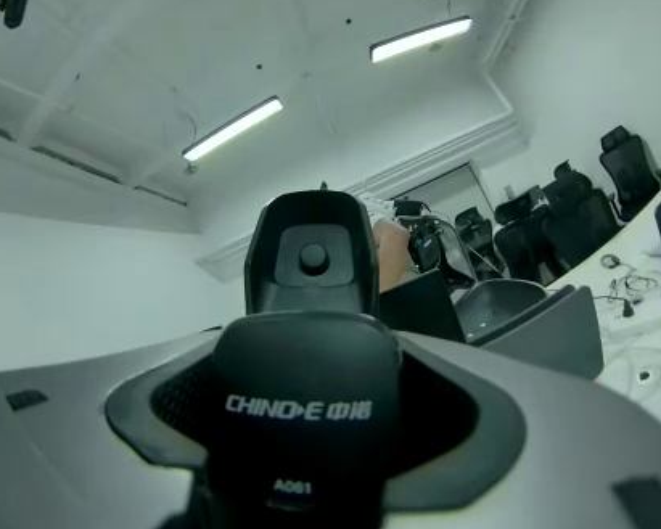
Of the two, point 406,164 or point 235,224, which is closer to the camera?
point 406,164

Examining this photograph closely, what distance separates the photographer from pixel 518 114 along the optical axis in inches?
108.84

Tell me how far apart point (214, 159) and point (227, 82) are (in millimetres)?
1420

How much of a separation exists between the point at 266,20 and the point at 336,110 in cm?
184.7

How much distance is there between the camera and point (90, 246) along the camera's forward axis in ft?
6.322

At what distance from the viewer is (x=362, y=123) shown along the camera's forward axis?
324.9 centimetres

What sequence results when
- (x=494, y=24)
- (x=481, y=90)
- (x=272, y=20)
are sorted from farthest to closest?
(x=481, y=90) > (x=494, y=24) > (x=272, y=20)

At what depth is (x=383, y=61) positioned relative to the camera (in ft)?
8.223

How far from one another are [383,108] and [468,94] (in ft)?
4.542

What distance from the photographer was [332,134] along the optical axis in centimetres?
335.2

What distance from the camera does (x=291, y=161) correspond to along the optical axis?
11.564 feet

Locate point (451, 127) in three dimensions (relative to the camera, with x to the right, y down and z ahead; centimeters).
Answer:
(182.6, -192.9, 304.9)

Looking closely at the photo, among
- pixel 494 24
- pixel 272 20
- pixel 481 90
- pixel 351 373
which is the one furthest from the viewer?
pixel 481 90

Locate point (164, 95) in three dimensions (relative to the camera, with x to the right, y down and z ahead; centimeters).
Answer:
(-176.7, -174.4, 184.5)

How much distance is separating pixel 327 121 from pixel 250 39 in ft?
4.955

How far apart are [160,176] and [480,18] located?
5.251 meters

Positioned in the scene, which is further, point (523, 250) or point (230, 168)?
point (230, 168)

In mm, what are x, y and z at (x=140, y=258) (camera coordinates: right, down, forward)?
(-2361, 5, 2556)

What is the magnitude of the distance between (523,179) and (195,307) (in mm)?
5175

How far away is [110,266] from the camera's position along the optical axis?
6.889 ft

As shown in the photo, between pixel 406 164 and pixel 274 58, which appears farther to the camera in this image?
pixel 406 164

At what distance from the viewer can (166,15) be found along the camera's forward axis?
106.6cm

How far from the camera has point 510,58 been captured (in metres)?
2.221
